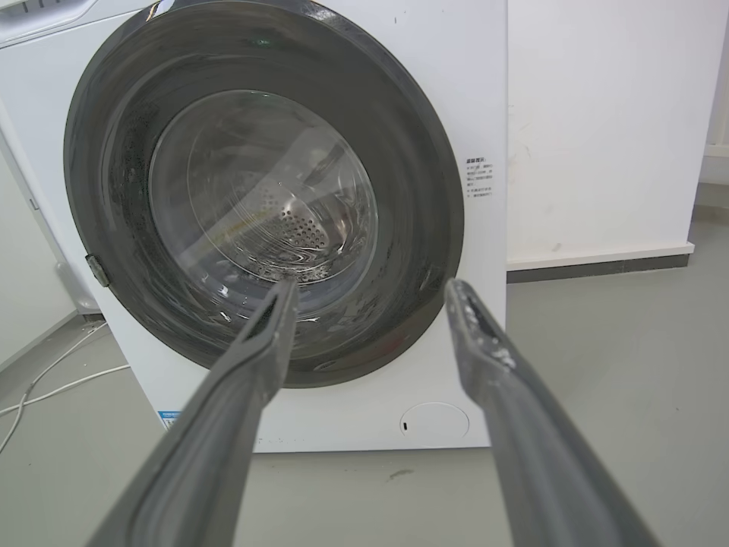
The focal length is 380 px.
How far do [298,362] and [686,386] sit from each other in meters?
0.768

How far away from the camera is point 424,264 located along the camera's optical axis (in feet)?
1.429

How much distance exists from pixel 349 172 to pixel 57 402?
3.668 ft

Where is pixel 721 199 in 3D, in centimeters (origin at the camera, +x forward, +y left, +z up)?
(133.7, -133.7, 27.7)

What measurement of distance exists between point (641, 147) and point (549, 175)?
23.5 cm

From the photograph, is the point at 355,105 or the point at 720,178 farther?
the point at 720,178

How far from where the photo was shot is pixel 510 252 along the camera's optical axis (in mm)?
1125

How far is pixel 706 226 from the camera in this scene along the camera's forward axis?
130.5 cm

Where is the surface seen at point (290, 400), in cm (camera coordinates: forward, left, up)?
(64.1, 12.7, -21.8)

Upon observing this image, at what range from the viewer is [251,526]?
0.619m

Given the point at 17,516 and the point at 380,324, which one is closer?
the point at 380,324

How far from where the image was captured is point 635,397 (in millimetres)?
725

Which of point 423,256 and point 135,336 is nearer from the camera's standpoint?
point 423,256

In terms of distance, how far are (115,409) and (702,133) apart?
5.483ft

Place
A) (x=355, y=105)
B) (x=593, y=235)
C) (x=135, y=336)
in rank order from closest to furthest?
(x=355, y=105), (x=135, y=336), (x=593, y=235)

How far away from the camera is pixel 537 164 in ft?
3.259

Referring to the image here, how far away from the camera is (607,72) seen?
2.875 feet

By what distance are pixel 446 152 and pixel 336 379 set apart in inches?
13.48

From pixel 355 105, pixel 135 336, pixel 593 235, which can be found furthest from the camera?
pixel 593 235

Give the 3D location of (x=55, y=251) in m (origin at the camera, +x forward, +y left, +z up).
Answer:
(1.254, 1.059, 0.077)

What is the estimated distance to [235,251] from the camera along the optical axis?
1.805 feet

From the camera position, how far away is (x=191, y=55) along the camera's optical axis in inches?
14.82

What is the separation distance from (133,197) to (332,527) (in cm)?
58.2
